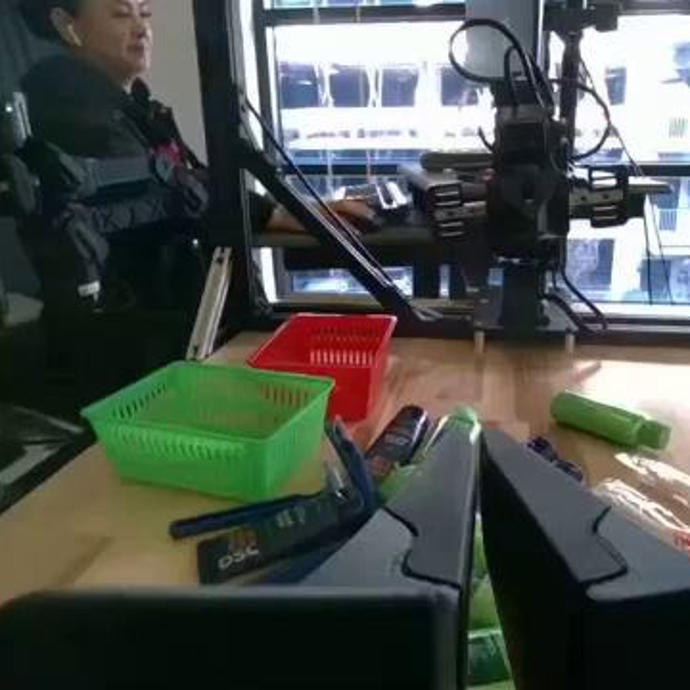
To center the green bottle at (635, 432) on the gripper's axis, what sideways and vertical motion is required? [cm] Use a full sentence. To center the green bottle at (635, 432) on the tool axis, the gripper moves 15.6 cm right and 18.5 cm down.
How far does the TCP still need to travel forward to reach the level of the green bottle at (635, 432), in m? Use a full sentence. The approach depth from the fingertips to the green bottle at (635, 432) is about 0.345 m.
